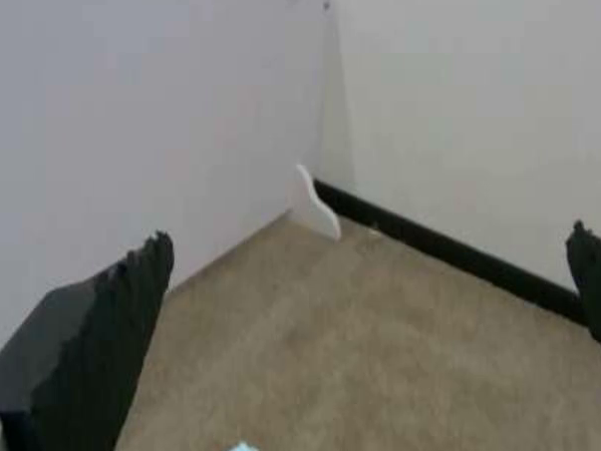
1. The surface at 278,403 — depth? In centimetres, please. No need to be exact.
72
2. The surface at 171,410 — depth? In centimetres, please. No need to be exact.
69
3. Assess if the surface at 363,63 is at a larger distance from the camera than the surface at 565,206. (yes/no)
Yes.
